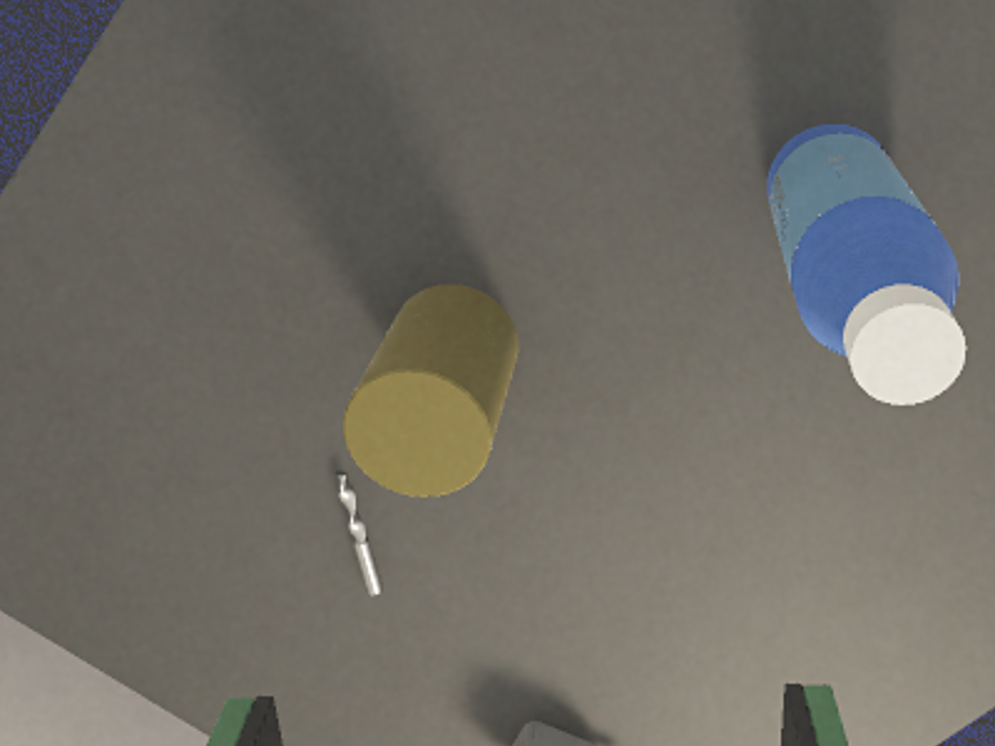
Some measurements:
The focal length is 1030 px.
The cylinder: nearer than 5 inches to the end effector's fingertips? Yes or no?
no
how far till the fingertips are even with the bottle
6.8 inches
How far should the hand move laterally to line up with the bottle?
right by 3.4 inches
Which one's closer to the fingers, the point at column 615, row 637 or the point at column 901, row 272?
the point at column 901, row 272
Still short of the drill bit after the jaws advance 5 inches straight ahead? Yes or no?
yes
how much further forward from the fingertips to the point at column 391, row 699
12.5 inches
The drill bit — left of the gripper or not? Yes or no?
yes
